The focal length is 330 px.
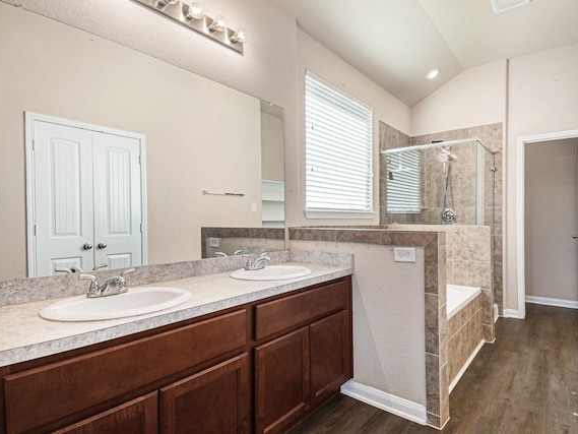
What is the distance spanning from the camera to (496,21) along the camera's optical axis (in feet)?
10.2

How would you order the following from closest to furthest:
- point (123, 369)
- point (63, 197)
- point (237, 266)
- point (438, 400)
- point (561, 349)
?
point (123, 369) < point (63, 197) < point (438, 400) < point (237, 266) < point (561, 349)

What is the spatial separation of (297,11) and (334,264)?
6.43 ft

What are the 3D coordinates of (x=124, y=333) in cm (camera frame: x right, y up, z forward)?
(-55, -39, 112)

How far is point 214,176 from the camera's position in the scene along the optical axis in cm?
212

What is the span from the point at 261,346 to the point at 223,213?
0.91 m

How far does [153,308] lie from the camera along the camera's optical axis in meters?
1.24

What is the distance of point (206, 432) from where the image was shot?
136 centimetres

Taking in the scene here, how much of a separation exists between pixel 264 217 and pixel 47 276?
1333 millimetres

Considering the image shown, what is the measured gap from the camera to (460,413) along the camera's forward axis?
77.3 inches

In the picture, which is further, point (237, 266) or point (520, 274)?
point (520, 274)

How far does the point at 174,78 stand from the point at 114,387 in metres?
1.56

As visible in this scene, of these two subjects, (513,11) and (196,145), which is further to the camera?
(513,11)

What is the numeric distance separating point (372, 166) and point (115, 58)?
266 centimetres

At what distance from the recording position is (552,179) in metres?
4.20

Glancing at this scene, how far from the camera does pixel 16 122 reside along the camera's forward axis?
1366 mm

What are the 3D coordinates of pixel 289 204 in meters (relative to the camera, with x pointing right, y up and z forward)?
(0.00, 0.10, 2.60)

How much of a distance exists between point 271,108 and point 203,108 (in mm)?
597

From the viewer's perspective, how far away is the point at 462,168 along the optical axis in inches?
138

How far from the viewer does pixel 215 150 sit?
2.13 meters

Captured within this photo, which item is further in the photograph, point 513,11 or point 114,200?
point 513,11

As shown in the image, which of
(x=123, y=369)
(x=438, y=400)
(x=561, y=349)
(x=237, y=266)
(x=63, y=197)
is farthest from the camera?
(x=561, y=349)

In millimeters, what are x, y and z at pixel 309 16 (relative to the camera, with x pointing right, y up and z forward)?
(166, 1589, 2611)
